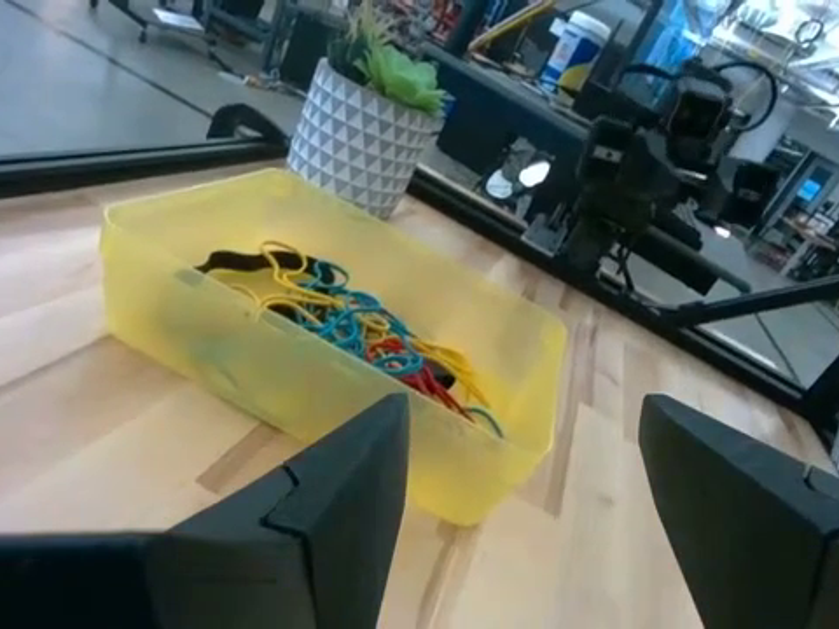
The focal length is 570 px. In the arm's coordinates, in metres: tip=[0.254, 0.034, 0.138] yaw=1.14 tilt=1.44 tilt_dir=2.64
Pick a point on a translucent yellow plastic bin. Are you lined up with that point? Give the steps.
Translucent yellow plastic bin: at (182, 317)
Spot straight below the gripper: below the picture
Gap right in the picture ≈ -0.104 m
Gap up in the picture ≈ 0.128 m
Picture right, in the arm's axes = (cos(yaw), sin(yaw)) = (cos(1.14), sin(1.14)) = (0.418, 0.909)
Picture up, in the arm's axes = (-sin(yaw), cos(yaw)) = (-0.909, 0.418)
Move = gap right * picture right + gap up * picture up = -0.104 * (0.418, 0.909) + 0.128 * (-0.909, 0.418) = (-0.160, -0.041) m
New position = tip + move = (0.254, 0.034) + (-0.160, -0.041) = (0.094, -0.007) m
Length of the move = sqrt((-0.160)^2 + (-0.041)^2) = 0.165 m
Lined up (within 0.02 m)? 0.165 >= 0.02, so no
